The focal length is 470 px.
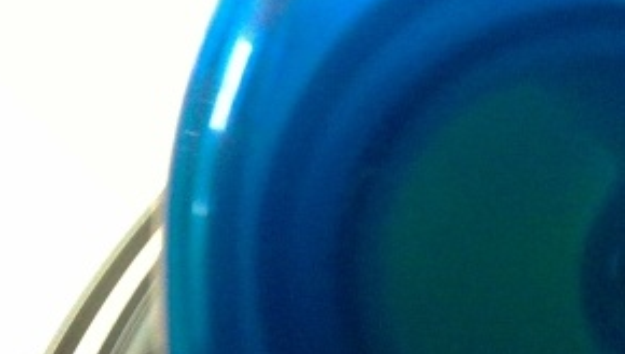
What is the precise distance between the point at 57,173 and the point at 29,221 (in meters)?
0.024

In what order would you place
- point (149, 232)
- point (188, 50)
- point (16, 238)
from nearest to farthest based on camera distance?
1. point (149, 232)
2. point (16, 238)
3. point (188, 50)

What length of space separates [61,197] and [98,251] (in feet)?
0.107

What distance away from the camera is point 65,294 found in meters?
0.205

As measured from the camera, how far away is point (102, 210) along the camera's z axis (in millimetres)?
217

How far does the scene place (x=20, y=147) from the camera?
9.23 inches

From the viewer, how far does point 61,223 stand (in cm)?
21.7

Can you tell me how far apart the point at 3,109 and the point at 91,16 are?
0.063 m

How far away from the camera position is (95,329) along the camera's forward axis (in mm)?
180

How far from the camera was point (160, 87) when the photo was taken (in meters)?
0.237

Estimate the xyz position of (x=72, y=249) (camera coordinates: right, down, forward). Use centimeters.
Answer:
(-10.2, 3.2, 21.2)

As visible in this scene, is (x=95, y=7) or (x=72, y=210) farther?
(x=95, y=7)

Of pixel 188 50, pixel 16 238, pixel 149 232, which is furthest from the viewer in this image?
pixel 188 50

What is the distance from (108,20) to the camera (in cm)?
25.6

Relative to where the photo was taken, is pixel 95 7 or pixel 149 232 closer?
pixel 149 232

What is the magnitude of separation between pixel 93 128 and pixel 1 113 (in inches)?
1.89

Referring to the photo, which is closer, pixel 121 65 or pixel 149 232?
pixel 149 232

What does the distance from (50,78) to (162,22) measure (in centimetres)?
6.0

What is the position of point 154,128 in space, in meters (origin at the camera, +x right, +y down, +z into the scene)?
(-0.072, -0.022, 0.229)

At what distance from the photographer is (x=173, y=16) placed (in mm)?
252

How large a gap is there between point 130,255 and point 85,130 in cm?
8.8

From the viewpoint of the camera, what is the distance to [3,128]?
0.240 meters

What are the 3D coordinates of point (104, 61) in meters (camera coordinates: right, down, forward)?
(-0.101, -0.056, 0.247)
